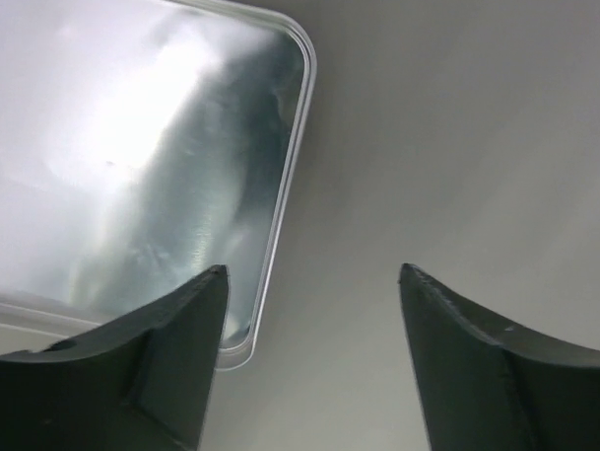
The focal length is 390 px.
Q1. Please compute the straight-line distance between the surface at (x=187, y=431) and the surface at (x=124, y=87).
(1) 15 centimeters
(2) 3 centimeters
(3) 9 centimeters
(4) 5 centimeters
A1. 1

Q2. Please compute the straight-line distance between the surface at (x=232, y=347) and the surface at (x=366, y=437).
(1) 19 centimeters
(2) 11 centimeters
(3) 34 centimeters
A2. 2

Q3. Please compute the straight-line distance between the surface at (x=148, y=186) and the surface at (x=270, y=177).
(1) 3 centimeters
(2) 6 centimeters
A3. 2

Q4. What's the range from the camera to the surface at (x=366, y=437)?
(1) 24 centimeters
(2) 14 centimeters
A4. 1

